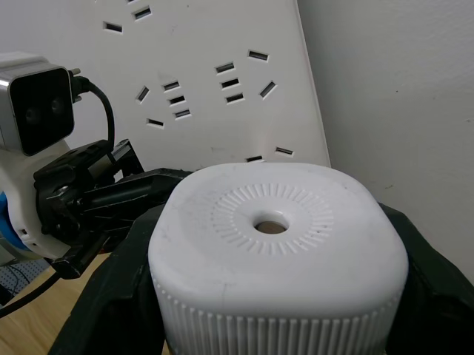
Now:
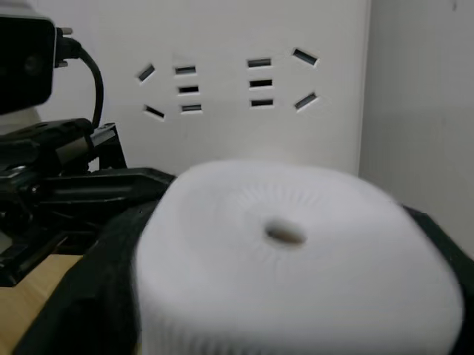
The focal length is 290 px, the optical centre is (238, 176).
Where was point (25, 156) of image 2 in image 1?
[67, 178]
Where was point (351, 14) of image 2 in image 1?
[289, 21]
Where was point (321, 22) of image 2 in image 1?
[269, 31]
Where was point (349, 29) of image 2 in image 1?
[291, 33]
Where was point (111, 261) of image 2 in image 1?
on the gripper
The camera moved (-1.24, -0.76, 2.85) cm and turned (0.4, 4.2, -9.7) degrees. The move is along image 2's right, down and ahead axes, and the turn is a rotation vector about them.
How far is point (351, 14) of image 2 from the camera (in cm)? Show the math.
Match in image 1: (289, 21)
Lens distortion: small
Corrected for the turn = (289, 21) rotated by (-0.4, -4.2, 9.7) degrees = (292, 34)
Disparity in x = 292 - 351 = -59 px
Pixels from centre = 292 - 238 = 54 px
Depth = (focal length * move right - pixels from centre * move ahead) / disparity = (290 * (-1.24) - 54 * 2.85) / (-59) = (-359.6 - 153.9) / (-59) = -513.5 / (-59) = 8.7 cm
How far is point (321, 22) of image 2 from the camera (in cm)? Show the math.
Match in image 1: (269, 31)
Lens distortion: small
Corrected for the turn = (269, 31) rotated by (-0.4, -4.2, 9.7) degrees = (271, 40)
Disparity in x = 271 - 321 = -50 px
Pixels from centre = 271 - 238 = 33 px
Depth = (focal length * move right - pixels from centre * move ahead) / disparity = (290 * (-1.24) - 33 * 2.85) / (-50) = (-359.6 - 94.05) / (-50) = -453.65 / (-50) = 9.1 cm
